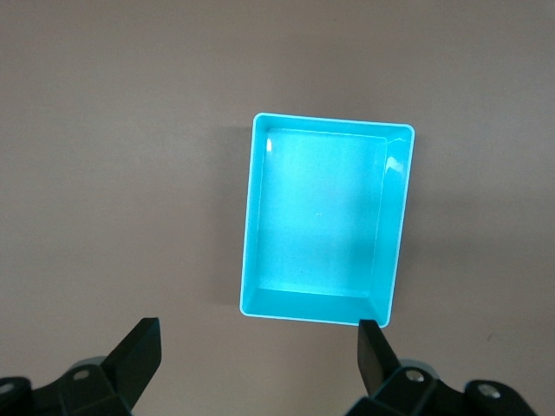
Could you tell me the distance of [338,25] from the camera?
1.889 ft

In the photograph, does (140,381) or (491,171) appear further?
(491,171)

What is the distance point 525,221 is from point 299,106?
0.464 m

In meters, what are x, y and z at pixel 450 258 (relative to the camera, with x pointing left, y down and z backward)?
(-0.318, 0.088, -0.624)

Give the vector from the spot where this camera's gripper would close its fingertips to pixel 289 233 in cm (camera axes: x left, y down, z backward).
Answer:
(-2.7, -2.1, -46.4)

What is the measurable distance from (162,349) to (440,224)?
1.927 ft

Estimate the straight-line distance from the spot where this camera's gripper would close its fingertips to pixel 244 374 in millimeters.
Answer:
572

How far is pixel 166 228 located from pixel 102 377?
0.547 m

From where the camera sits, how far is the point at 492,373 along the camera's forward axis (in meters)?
0.652

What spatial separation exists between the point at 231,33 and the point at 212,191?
0.915 feet

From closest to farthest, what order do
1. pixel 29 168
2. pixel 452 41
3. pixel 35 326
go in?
pixel 452 41, pixel 29 168, pixel 35 326

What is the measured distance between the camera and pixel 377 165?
60.7 centimetres

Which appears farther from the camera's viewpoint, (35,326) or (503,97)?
(35,326)

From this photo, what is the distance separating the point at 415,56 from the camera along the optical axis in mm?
579

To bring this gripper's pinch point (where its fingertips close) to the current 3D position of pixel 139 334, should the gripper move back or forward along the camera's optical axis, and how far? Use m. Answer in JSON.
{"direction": "back", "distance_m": 0.030}

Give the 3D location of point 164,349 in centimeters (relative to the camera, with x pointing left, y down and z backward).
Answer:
(23.1, 27.5, -66.6)

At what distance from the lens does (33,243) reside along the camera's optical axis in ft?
2.112

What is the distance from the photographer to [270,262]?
637 mm

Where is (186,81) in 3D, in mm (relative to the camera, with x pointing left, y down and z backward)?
(166, -231, -596)

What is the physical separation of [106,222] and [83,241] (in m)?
0.060

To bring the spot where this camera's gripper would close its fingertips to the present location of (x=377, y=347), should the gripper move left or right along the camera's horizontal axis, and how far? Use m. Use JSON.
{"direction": "right", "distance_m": 0.047}

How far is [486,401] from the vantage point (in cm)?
9.2

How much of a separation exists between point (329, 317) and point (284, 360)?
175 millimetres

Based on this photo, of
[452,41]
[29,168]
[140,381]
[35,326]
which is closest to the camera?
[140,381]

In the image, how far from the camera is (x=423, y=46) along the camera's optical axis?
0.576 metres

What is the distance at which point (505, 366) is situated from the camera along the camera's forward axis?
2.130 ft

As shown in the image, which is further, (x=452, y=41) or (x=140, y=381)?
(x=452, y=41)
